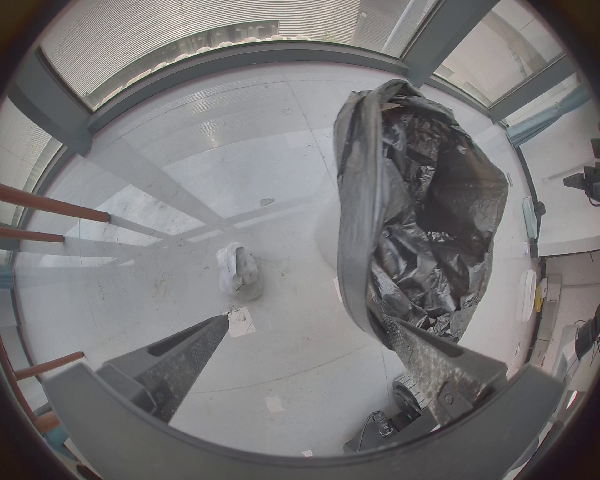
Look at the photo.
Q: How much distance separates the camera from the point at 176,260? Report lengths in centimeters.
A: ~30.2 cm.
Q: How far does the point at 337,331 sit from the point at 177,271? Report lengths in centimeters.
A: ~38.1 cm.
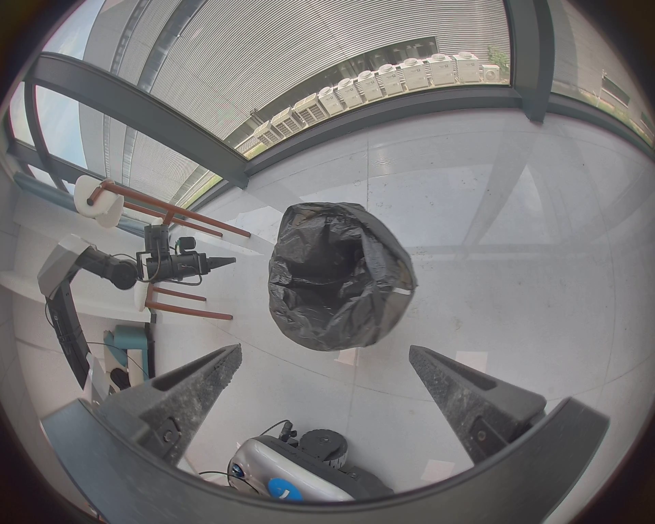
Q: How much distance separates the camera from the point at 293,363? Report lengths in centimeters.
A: ~55.6 cm.
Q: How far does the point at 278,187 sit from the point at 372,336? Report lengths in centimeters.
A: ~80.4 cm.
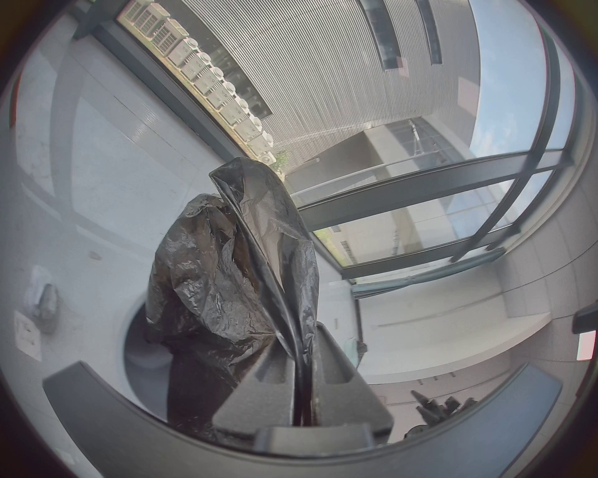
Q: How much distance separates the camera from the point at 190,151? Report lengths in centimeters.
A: ~46.3 cm.
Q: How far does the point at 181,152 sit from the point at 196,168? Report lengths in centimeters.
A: ~7.6 cm.
